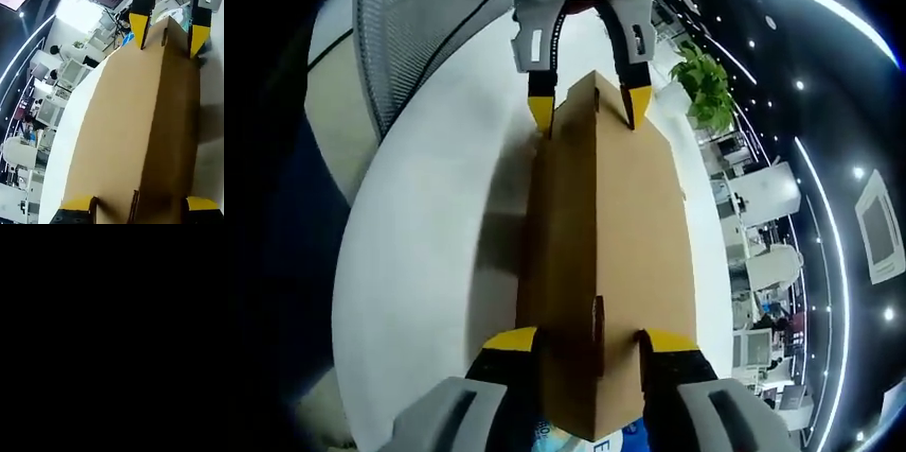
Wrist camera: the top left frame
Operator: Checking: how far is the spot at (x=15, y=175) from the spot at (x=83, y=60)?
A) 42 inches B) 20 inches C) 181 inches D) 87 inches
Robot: C)
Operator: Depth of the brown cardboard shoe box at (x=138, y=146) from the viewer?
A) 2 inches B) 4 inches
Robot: B)
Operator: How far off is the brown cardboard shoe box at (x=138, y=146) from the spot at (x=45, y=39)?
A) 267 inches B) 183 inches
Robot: A)
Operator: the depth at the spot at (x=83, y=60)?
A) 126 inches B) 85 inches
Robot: A)
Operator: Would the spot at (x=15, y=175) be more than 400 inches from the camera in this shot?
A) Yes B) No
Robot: B)
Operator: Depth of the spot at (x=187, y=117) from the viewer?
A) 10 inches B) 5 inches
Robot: B)
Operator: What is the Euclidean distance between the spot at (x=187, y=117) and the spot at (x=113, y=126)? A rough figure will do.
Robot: 3 inches
